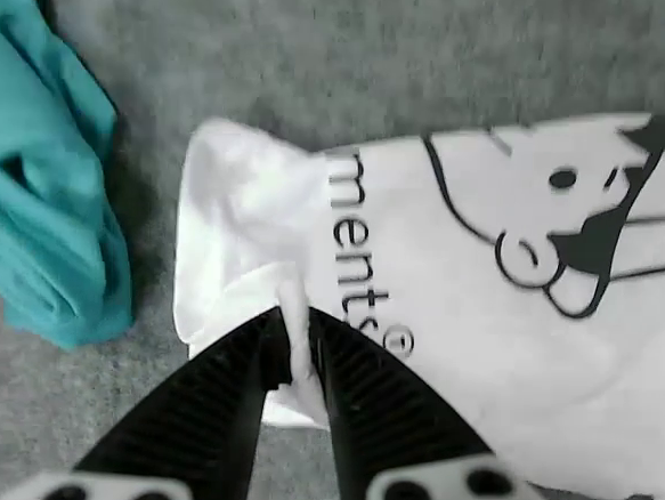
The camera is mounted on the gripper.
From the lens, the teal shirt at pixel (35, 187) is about 164mm away.
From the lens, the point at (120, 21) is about 192mm away.
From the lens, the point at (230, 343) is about 114mm away.
